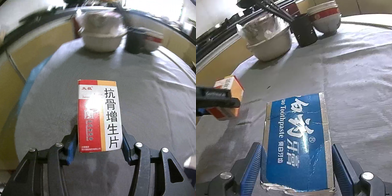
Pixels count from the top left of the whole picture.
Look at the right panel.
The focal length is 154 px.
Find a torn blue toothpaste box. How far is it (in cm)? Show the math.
Location: (300, 146)
Opposite edges: (264, 150), (330, 143)
Apparent size = sqrt((330 - 264)^2 + (150 - 143)^2) = 66 px
Actual size: about 5.1 cm
Distance from the camera = focal length * actual size / apparent size = 154 * 5.1 / 66 = 11.9 cm
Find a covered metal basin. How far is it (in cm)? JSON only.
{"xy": [258, 29], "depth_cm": 45.4}
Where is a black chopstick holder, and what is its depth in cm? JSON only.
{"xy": [304, 31], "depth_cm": 47.3}
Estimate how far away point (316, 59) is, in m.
0.395
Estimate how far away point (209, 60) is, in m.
0.602
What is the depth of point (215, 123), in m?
0.375
